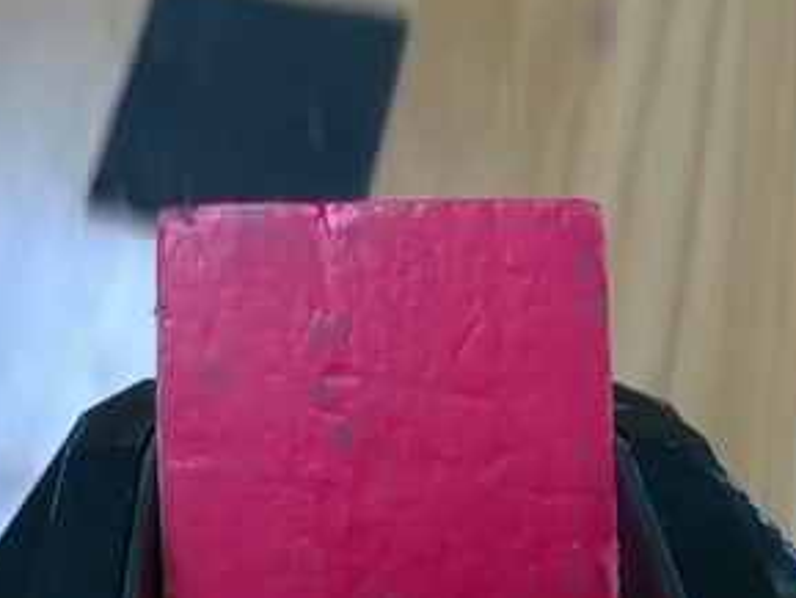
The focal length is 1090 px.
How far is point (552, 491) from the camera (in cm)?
9.9
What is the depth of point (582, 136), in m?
0.188
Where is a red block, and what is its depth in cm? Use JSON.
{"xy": [386, 434], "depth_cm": 9.9}
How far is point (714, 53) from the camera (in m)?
0.193
